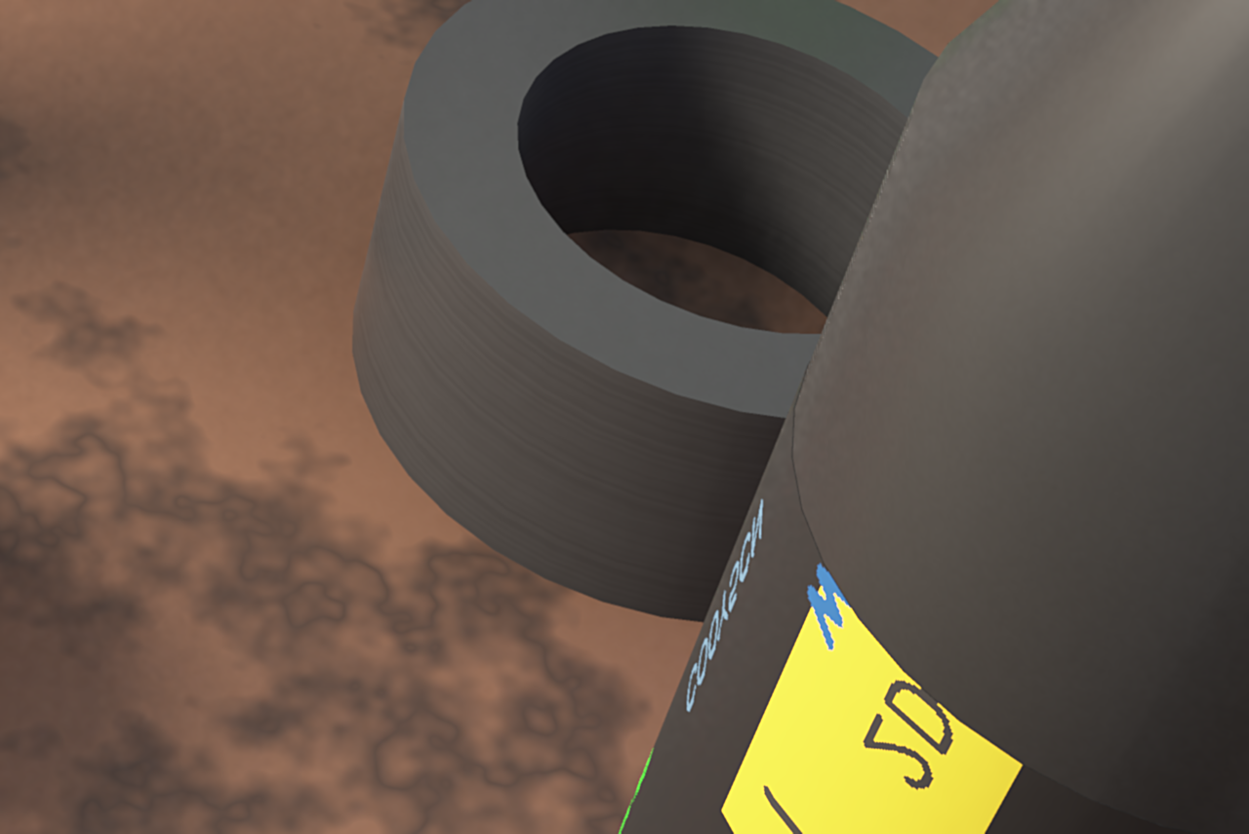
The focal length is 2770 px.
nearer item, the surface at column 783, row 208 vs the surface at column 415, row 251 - the surface at column 415, row 251
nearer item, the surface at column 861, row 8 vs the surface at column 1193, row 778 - the surface at column 1193, row 778
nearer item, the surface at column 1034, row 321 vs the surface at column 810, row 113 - the surface at column 1034, row 321
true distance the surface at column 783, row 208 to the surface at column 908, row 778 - 26.5 centimetres
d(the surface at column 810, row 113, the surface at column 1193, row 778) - 27.0 centimetres
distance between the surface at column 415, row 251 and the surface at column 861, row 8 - 17.8 centimetres
